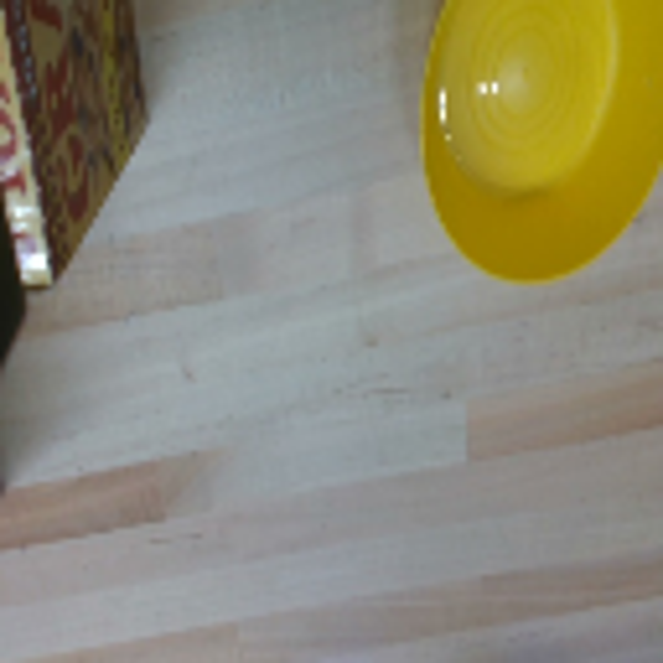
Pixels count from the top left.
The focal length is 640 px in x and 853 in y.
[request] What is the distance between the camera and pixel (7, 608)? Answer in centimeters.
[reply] ~45.3 cm
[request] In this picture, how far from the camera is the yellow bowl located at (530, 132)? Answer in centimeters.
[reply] ~33.2 cm
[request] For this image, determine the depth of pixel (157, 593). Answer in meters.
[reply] ~0.448 m
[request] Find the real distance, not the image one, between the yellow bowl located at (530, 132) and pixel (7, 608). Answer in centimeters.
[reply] ~41.6 cm
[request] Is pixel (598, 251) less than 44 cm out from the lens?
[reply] Yes
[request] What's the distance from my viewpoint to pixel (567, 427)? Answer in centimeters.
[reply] ~39.8 cm
